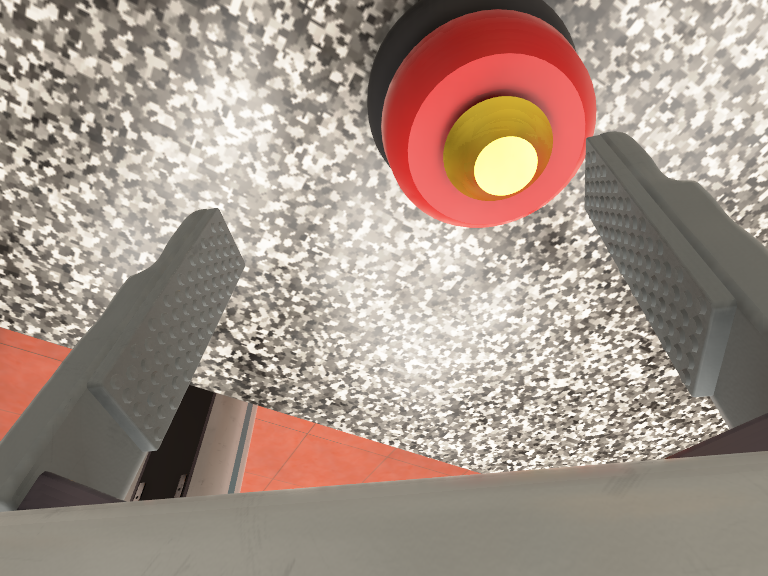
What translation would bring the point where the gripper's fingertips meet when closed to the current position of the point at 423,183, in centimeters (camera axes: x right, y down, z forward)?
(1.3, -2.1, 6.5)

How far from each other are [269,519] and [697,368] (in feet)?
0.240

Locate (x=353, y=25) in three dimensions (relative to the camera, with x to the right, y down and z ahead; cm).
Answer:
(-1.4, -12.1, 22.6)

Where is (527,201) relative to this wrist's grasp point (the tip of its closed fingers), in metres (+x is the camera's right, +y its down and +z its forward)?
(0.059, -0.015, 0.072)

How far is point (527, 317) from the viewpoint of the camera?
1.129 ft

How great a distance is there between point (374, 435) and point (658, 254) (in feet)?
1.194

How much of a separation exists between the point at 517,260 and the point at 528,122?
0.139 metres

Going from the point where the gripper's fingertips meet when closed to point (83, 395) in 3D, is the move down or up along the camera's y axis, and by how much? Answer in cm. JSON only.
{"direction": "down", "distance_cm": 4.4}

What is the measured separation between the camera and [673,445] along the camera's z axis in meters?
0.449

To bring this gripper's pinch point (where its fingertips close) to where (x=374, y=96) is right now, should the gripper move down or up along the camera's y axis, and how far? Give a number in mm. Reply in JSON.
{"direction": "up", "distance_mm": 68}

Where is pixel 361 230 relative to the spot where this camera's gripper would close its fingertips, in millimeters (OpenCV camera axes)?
(-18, -11, 151)

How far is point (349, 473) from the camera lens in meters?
2.094

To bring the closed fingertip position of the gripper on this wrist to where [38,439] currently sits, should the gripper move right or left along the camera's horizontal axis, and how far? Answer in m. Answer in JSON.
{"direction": "left", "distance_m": 0.062}

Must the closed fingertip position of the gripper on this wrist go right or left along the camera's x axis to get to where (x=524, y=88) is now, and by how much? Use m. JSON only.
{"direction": "right", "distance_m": 0.049}

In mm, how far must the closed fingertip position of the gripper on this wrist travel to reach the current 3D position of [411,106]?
68

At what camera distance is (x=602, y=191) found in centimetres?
11.9

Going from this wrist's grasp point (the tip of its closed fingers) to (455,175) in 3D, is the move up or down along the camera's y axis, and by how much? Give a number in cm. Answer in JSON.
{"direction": "up", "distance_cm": 2.2}

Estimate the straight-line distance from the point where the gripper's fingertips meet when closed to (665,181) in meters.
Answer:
0.069

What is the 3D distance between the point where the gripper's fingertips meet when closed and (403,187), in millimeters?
78

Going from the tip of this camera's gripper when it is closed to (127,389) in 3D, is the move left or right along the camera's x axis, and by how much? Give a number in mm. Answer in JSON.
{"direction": "left", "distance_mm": 55}
